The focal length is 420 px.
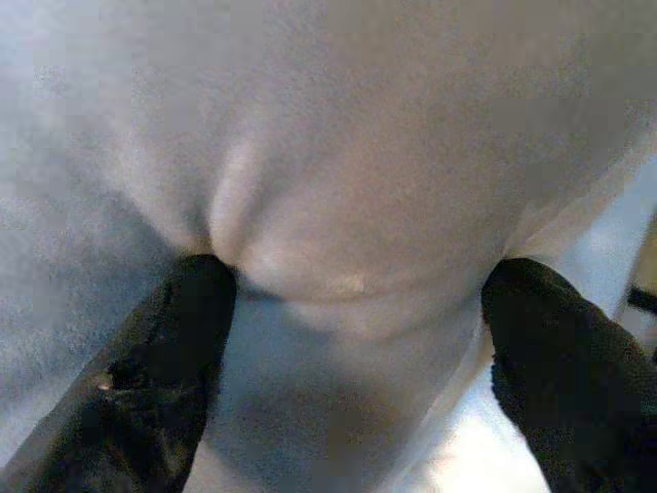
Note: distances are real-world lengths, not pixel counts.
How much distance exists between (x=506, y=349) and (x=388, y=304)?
25mm

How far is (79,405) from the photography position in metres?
0.055

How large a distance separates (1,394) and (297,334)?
0.059 meters

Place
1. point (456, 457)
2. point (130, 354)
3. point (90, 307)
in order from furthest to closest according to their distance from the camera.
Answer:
point (456, 457) → point (90, 307) → point (130, 354)

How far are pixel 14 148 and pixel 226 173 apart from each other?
34 millimetres

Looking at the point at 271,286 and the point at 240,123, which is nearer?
the point at 240,123

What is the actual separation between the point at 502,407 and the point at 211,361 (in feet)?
0.195

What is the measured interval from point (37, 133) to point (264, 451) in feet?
0.254

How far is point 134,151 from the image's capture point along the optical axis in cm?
6.9

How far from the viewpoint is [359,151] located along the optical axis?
6.5cm

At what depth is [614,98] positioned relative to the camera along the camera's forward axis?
68mm

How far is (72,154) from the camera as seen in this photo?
0.069 metres

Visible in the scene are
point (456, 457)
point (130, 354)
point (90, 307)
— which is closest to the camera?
point (130, 354)

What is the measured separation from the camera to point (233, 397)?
0.307 feet

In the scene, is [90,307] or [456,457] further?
[456,457]

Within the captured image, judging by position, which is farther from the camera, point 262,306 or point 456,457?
point 456,457

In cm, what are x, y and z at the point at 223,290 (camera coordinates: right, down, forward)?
(-2.1, 0.9, 8.2)

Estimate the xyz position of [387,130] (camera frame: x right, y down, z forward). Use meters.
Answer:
(0.009, -0.017, 0.063)

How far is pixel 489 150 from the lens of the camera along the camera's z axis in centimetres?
6.8

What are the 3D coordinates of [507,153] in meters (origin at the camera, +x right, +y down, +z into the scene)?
(0.030, -0.015, 0.069)

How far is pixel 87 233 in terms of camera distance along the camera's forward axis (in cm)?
7.6

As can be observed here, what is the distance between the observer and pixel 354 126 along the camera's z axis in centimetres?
6.3
